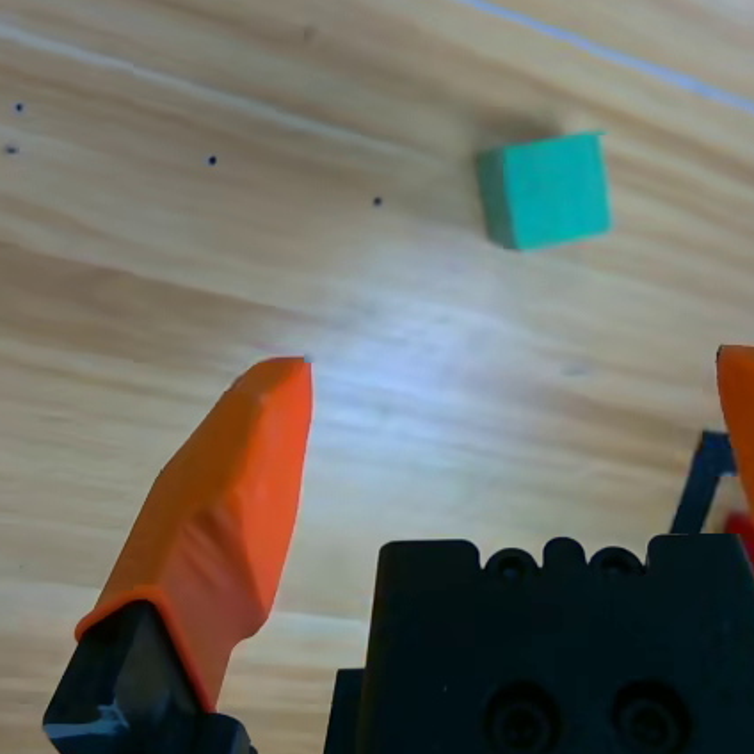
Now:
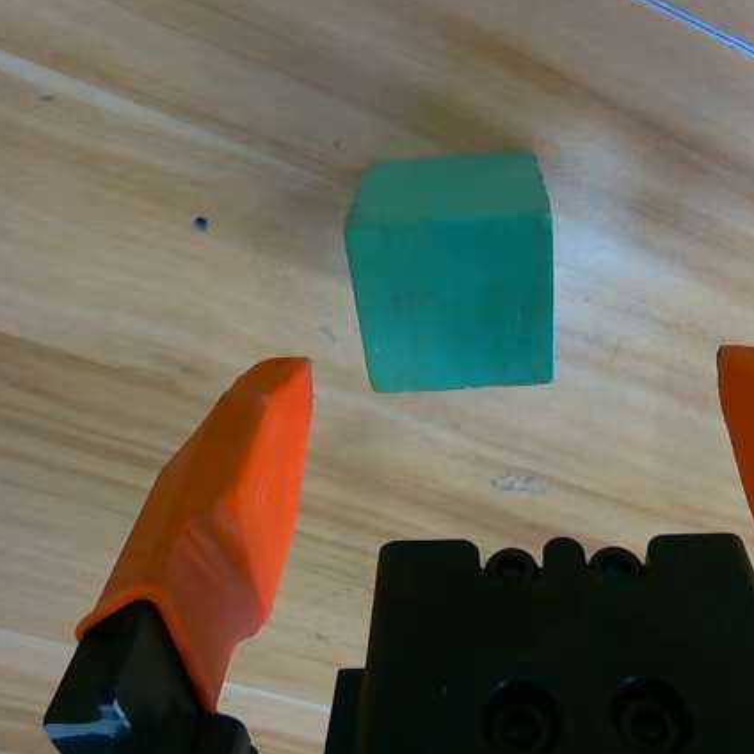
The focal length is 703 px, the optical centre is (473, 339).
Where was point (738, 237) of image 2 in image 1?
[674, 174]
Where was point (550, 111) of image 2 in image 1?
[567, 113]
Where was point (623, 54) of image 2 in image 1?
[598, 80]
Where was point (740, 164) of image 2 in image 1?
[666, 132]
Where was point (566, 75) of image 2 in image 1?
[572, 93]
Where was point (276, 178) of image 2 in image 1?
[423, 168]
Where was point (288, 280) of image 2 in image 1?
[430, 234]
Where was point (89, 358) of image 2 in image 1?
[297, 311]
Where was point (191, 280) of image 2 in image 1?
[369, 241]
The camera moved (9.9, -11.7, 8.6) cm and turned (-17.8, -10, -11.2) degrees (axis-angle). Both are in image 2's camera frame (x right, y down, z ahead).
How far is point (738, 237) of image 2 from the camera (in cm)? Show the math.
Same point in image 1: (674, 174)
Lens distortion: small
Corrected for the turn = (674, 174) rotated by (17.8, 10, 11.2) degrees = (913, -39)
Shift in y = -39 - 237 = -276 px
Pixels from centre = -39 - 339 = -378 px
Depth = (focal length · move down - pixels from centre · move ahead) / shift = (703 · (-11.7) - (-378) · 8.6) / (-276) = (-8225.1 - (-3250.8)) / (-276) = -4974.3 / (-276) = 18.0 cm
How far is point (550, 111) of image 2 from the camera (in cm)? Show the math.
Same point in image 1: (567, 113)
Lens distortion: small
Corrected for the turn = (567, 113) rotated by (17.8, 10, 11.2) degrees = (802, -140)
Shift in x = 802 - 550 = 252 px
Pixels from centre = 802 - 473 = 329 px
Depth = (focal length · move right - pixels from centre · move ahead) / shift = (703 · 9.9 - 329 · 8.6) / 252 = (6959.7 - 2829.4) / 252 = 4130.3 / 252 = 16.4 cm
